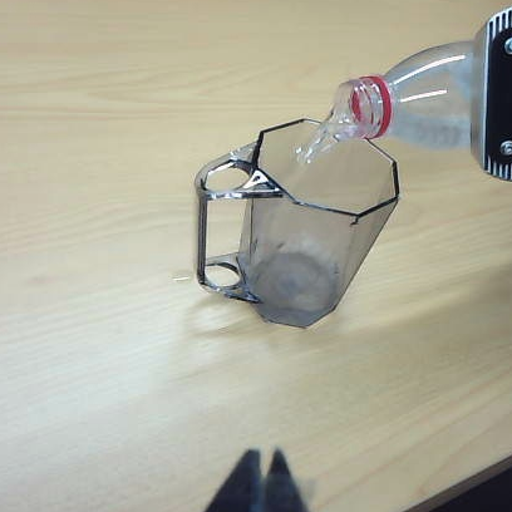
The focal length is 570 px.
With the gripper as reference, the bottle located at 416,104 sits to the right.
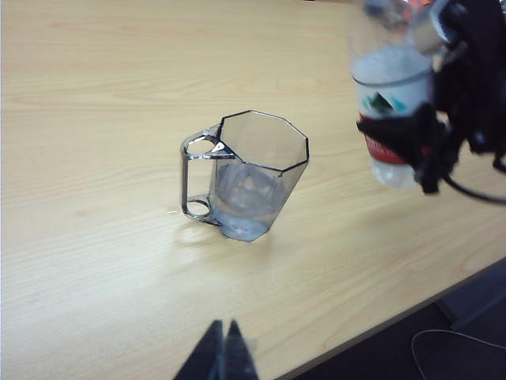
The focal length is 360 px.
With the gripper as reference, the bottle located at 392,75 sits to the right.
